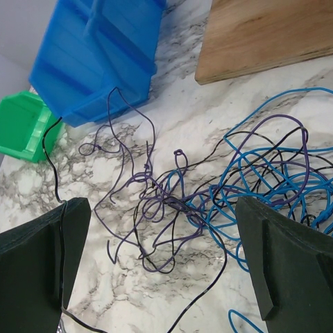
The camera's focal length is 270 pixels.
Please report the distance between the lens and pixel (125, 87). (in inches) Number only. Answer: 13.4
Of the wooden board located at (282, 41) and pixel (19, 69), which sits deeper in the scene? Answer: pixel (19, 69)
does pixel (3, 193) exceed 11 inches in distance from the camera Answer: Yep.
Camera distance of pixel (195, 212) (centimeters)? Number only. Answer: 26.1
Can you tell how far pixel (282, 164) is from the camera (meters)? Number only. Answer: 0.221
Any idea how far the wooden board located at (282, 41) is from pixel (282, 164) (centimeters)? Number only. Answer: 12.2
